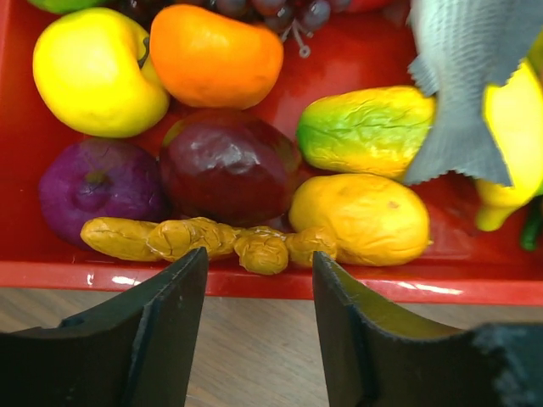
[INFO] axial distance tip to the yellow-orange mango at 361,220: 4 centimetres
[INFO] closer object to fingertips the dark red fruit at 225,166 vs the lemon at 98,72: The dark red fruit
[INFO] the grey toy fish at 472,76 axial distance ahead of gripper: 9 centimetres
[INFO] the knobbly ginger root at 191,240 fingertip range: 4 centimetres
